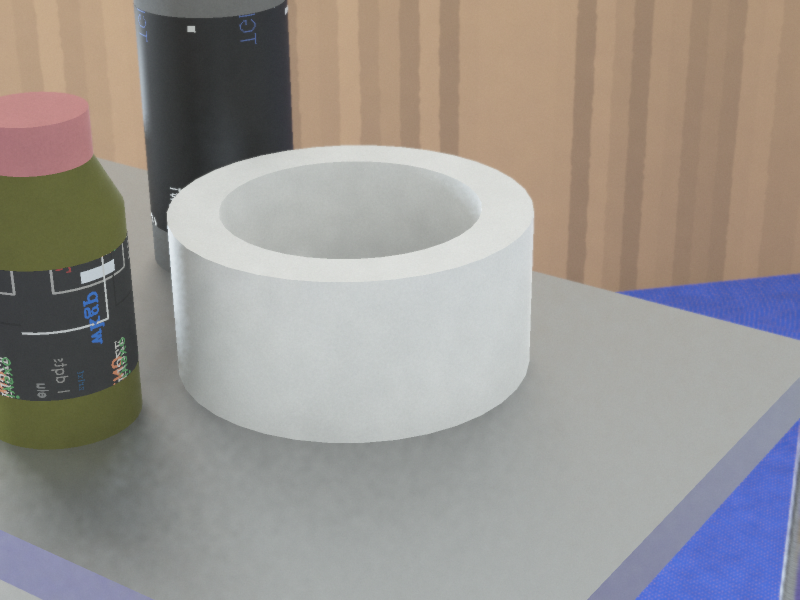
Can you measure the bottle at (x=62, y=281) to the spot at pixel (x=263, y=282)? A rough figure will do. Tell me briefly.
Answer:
5 cm or so.
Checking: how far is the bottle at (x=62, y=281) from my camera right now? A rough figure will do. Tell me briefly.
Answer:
Roughly 40 cm.
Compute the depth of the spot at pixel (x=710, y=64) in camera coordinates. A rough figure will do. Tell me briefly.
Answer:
The depth is 391 cm.
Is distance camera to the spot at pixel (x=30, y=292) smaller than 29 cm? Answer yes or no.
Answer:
No
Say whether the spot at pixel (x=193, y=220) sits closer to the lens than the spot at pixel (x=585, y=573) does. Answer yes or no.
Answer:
No
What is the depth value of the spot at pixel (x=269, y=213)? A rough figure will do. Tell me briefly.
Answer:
I'd estimate 47 cm.
